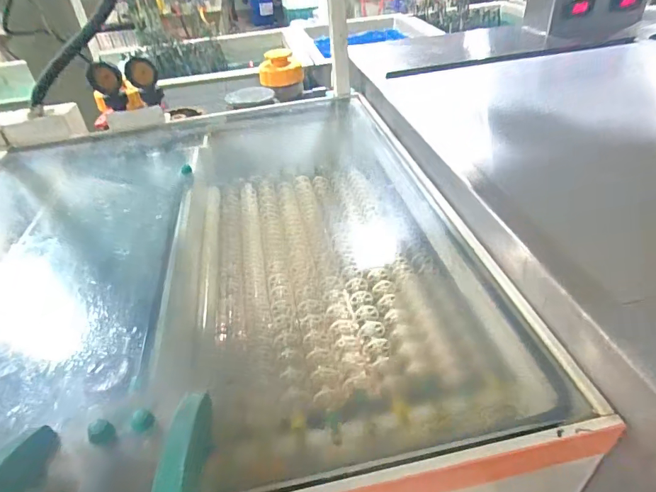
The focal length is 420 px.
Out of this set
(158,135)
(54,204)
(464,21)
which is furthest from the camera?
(464,21)

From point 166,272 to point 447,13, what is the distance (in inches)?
89.04

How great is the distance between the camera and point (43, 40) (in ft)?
5.304

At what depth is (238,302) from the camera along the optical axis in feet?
2.458

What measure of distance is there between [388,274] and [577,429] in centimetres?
41.3

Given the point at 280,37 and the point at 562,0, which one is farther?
the point at 280,37

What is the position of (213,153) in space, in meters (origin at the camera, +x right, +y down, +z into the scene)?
(-0.277, -0.224, 1.015)

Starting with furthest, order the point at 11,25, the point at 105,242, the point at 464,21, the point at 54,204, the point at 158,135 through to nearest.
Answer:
1. the point at 464,21
2. the point at 11,25
3. the point at 158,135
4. the point at 54,204
5. the point at 105,242

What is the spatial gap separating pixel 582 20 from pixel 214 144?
3.465 ft

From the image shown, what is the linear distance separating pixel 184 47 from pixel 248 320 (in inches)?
74.84

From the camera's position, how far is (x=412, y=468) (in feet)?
1.249

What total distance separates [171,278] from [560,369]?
0.526 metres

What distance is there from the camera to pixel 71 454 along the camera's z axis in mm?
397

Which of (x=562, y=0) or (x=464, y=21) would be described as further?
(x=464, y=21)

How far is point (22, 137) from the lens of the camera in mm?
996

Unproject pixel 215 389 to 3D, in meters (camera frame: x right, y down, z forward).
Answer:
(-0.145, 0.186, 0.543)

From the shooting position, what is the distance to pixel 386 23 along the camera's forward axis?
2.622 metres

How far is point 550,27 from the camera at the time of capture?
3.752 feet

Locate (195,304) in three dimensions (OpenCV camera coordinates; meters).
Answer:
(-0.219, 0.096, 0.691)

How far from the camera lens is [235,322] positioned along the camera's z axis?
718 millimetres

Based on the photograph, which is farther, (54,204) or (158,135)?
(158,135)

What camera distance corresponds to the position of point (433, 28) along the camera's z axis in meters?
2.455

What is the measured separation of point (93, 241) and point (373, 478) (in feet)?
1.951
